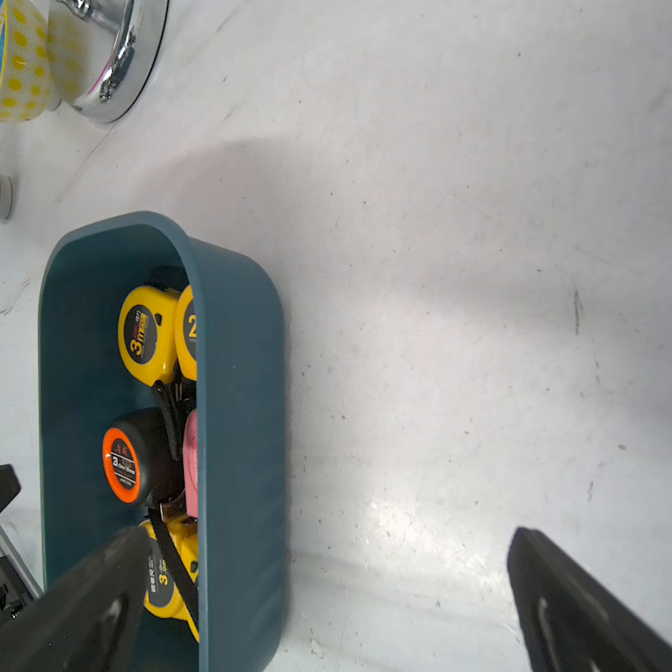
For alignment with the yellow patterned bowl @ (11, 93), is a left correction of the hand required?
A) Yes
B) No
A)

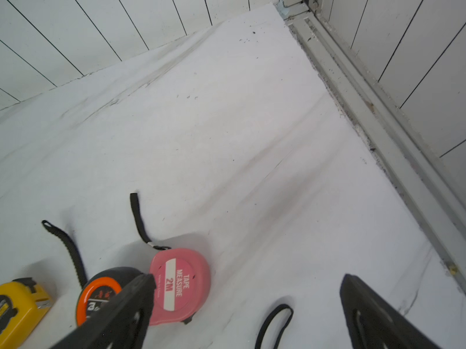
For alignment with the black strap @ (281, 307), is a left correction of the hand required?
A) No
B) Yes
A)

